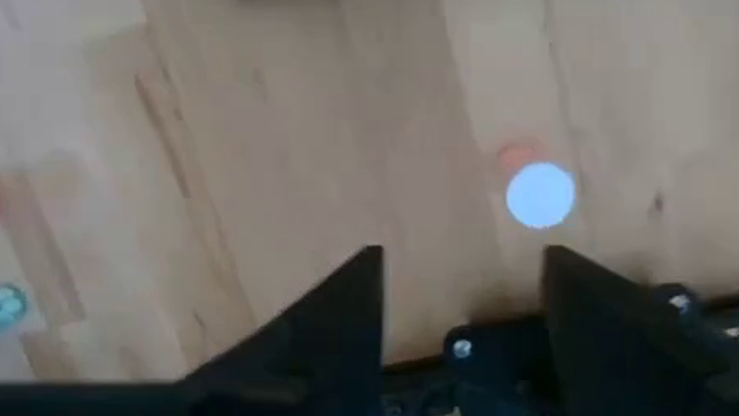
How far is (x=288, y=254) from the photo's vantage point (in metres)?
0.294

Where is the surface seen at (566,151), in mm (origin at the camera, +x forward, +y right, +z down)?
(255, 98, -28)

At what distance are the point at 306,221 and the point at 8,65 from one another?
0.564 ft

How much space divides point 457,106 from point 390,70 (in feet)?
0.121

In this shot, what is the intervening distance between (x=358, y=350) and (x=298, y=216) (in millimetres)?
213

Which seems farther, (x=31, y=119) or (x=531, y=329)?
(x=31, y=119)

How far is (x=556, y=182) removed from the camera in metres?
0.201

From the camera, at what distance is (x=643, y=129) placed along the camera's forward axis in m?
0.246

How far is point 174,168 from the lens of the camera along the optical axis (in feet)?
0.948

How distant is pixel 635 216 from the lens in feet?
0.853

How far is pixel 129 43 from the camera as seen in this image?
0.890ft

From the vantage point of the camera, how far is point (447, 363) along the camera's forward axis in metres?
0.271

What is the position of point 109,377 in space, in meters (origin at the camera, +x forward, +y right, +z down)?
(0.338, -0.154, 0.101)

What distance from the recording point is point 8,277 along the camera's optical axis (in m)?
0.325

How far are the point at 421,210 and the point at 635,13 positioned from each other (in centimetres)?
14.0

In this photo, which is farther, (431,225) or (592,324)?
(431,225)
